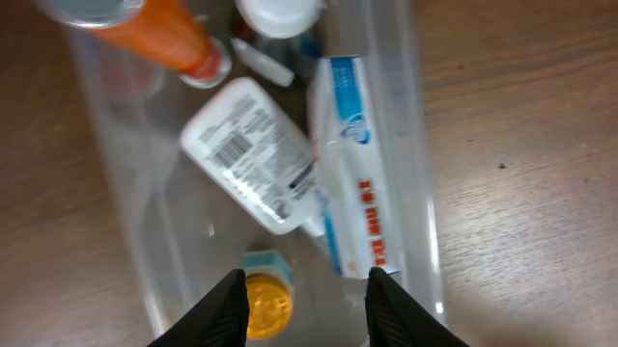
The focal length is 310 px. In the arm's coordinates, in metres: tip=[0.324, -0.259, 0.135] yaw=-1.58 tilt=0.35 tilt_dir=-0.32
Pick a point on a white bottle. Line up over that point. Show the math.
White bottle: at (257, 153)
Going straight down, the gripper lands at: (289, 205)
Error right in the image ≈ -0.020 m
Error up in the image ≈ 0.034 m
Image right, in the arm's axes = (cos(yaw), sin(yaw)) = (cos(-1.58), sin(-1.58)) = (-0.009, -1.000)
Image up, in the arm's axes = (-sin(yaw), cos(yaw)) = (1.000, -0.009)
Move = error right × image right + error up × image up = -0.020 × (-0.009, -1.000) + 0.034 × (1.000, -0.009) = (0.034, 0.020) m
Target = tip + move = (0.324, -0.259) + (0.034, 0.020) = (0.358, -0.239) m
Distance to move = √(0.034² + 0.020²) = 0.039 m
Lined up before moving (within 0.02 m)? 0.039 ≥ 0.02, so no
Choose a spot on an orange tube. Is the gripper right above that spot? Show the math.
Orange tube: at (165, 28)
Going straight down, the gripper lands at: (289, 205)
Error right in the image ≈ -0.046 m
Error up in the image ≈ 0.082 m
Image right, in the arm's axes = (cos(yaw), sin(yaw)) = (cos(-1.58), sin(-1.58)) = (-0.009, -1.000)
Image up, in the arm's axes = (-sin(yaw), cos(yaw)) = (1.000, -0.009)
Move = error right × image right + error up × image up = -0.046 × (-0.009, -1.000) + 0.082 × (1.000, -0.009) = (0.082, 0.045) m
Target = tip + move = (0.324, -0.259) + (0.082, 0.045) = (0.406, -0.214) m
Distance to move = √(0.082² + 0.045²) = 0.094 m
Lined up (within 0.02 m)? 0.094 ≥ 0.02, so no
